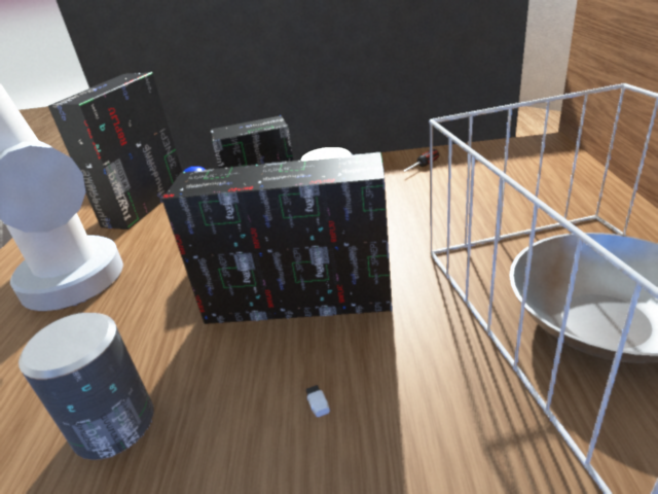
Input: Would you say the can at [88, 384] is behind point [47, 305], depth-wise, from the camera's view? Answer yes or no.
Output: no
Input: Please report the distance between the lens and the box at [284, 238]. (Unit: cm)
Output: roughly 48.6 centimeters
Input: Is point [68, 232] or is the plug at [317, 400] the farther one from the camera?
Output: point [68, 232]
